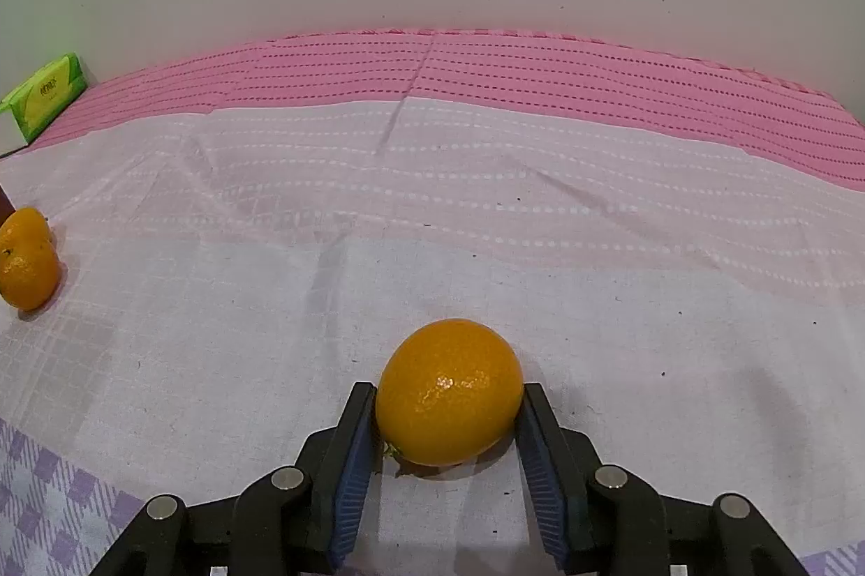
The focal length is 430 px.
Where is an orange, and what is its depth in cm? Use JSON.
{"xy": [449, 392], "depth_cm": 9.5}
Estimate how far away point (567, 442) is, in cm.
8.8
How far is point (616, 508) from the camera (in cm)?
6.6
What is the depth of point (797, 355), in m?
0.126
